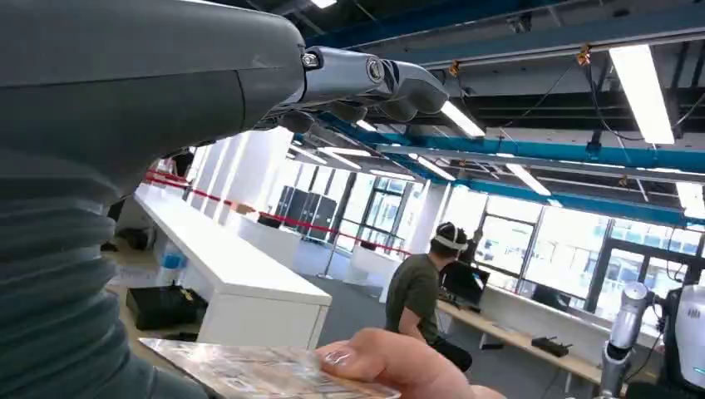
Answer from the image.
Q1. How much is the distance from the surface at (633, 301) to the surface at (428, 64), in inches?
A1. 88

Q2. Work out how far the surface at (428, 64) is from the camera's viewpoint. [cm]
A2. 297

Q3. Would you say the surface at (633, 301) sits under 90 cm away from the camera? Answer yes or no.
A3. No.

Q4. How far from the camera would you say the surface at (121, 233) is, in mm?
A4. 1514

